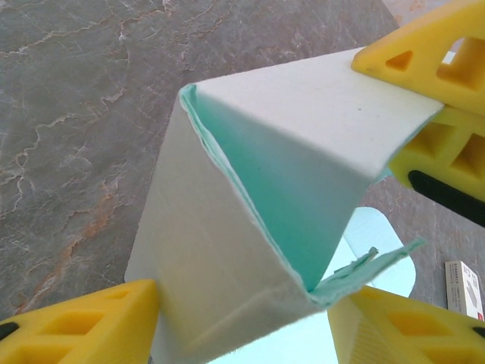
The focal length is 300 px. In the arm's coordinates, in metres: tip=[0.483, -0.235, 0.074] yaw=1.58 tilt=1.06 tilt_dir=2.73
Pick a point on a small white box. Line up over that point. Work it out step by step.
Small white box: pixel (463, 284)
Where the gripper would land: (171, 305)
Gap right in the image ≈ 0.278 m
Gap up in the image ≈ 0.028 m
Image right, in the arm's axes = (cos(yaw), sin(yaw)) = (cos(1.58), sin(1.58)) = (-0.009, 1.000)
Image up, in the arm's axes = (-sin(yaw), cos(yaw)) = (-1.000, -0.009)
Move = gap right * image right + gap up * image up = 0.278 * (-0.009, 1.000) + 0.028 * (-1.000, -0.009) = (-0.031, 0.278) m
Goal = tip + move = (0.483, -0.235) + (-0.031, 0.278) = (0.452, 0.043) m
Length of the move = sqrt((-0.031)^2 + 0.278^2) = 0.280 m
Lined up to begin with (within 0.02 m)? 0.280 >= 0.02, so no
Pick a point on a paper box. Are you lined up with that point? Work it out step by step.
Paper box: pixel (227, 250)
Where the gripper would land: (171, 305)
Gap right in the image ≈ -0.025 m (measured parallel to the ground, though from here the point appears right of the landing spot)
Gap up in the image ≈ 0.003 m
Image right, in the arm's axes = (cos(yaw), sin(yaw)) = (cos(1.58), sin(1.58)) = (-0.009, 1.000)
Image up, in the arm's axes = (-sin(yaw), cos(yaw)) = (-1.000, -0.009)
Move = gap right * image right + gap up * image up = -0.025 * (-0.009, 1.000) + 0.003 * (-1.000, -0.009) = (-0.003, -0.025) m
Goal = tip + move = (0.483, -0.235) + (-0.003, -0.025) = (0.480, -0.260) m
Length of the move = sqrt((-0.003)^2 + (-0.025)^2) = 0.025 m
Lined up (within 0.02 m)? 0.025 >= 0.02, so no
